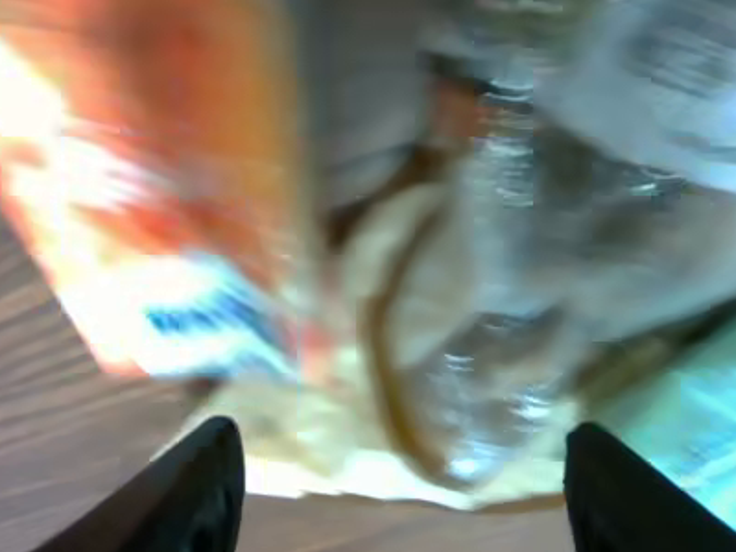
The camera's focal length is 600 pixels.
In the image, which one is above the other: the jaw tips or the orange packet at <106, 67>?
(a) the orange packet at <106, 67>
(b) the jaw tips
a
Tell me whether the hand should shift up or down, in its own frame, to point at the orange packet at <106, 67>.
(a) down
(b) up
b
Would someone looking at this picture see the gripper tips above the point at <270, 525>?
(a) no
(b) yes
b
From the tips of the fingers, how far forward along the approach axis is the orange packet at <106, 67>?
8 millimeters
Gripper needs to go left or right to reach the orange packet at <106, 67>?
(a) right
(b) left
b
